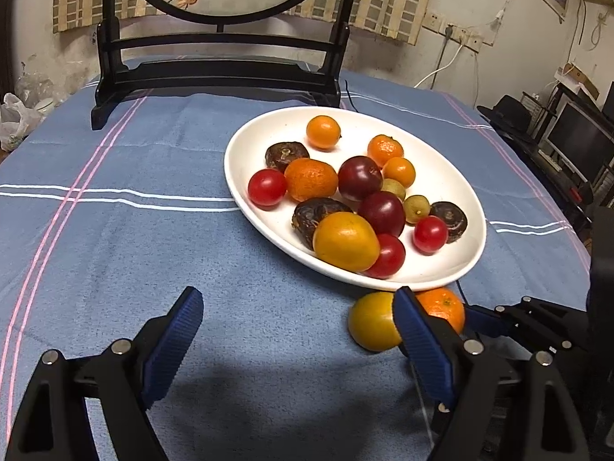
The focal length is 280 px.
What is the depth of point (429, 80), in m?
1.02
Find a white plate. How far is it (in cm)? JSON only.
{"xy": [439, 181], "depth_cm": 29.3}
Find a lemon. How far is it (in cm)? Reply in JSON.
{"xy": [344, 239], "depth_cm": 15.6}
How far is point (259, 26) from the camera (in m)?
0.85
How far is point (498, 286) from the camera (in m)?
0.21
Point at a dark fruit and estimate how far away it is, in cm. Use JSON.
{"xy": [382, 207], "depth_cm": 19.8}
